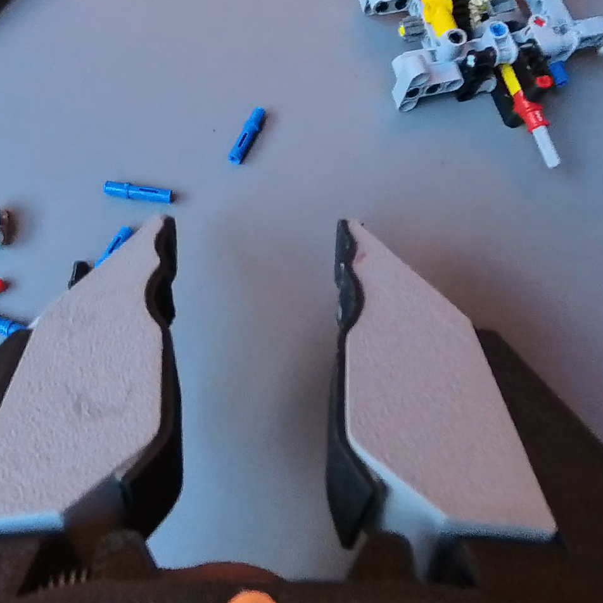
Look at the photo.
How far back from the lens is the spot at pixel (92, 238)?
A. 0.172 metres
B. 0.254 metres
A.
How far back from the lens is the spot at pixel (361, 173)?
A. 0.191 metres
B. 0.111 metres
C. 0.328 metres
A.
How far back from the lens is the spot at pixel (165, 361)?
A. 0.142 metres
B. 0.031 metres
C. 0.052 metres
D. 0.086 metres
D.
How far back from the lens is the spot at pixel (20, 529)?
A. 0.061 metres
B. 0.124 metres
A.
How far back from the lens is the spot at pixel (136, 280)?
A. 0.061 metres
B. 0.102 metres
B.
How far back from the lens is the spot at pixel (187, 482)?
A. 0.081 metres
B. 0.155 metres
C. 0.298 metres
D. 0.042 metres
B.
